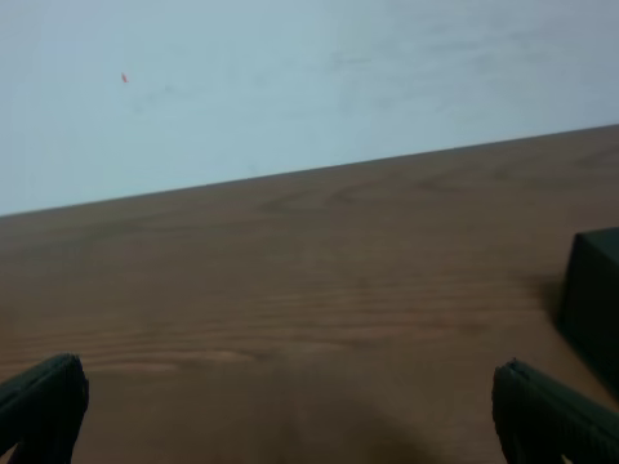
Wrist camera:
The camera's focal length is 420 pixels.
Seen from the camera, the wall at pixel (x=262, y=77) lies at a depth of 542 mm.
Seen from the camera, the surface at (x=302, y=392) lies at a depth of 292 mm.
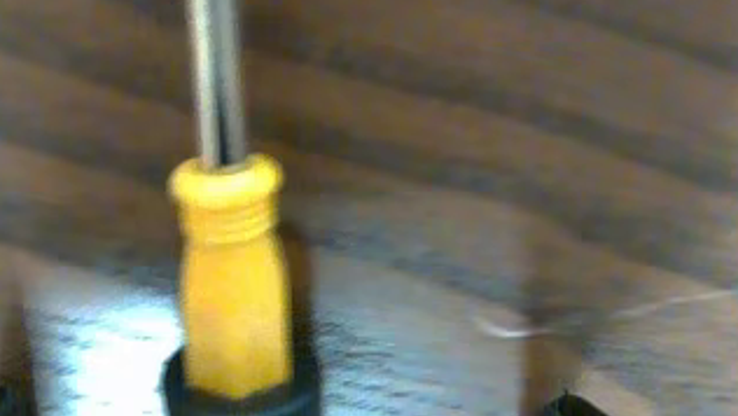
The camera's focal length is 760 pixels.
Seen from the camera, the screwdriver at pixel (x=232, y=269) lies at a depth of 77 mm.
Seen from the camera, the surface at (x=694, y=288) lies at a depth of 100 mm.
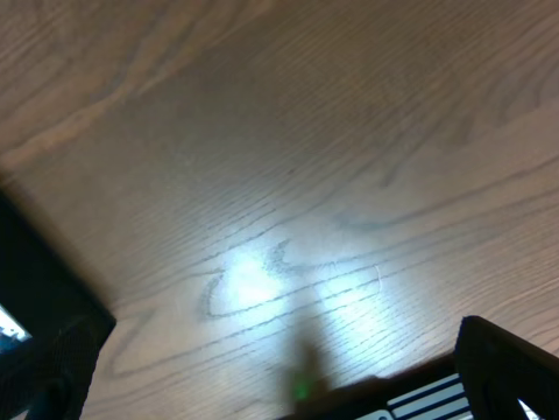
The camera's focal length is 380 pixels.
Seen from the camera, the container at pixel (x=8, y=268) lies at a depth of 319 mm.
Seen from the camera, the surface at (x=316, y=126) lies at a depth of 329 mm.
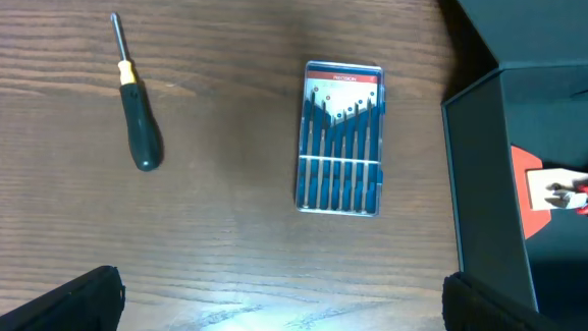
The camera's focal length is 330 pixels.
Seen from the camera, the surface at (x=180, y=64) lies at a depth of 299 mm.
Seen from the camera, the bit case at pixel (x=339, y=139) lies at a depth of 291 mm.
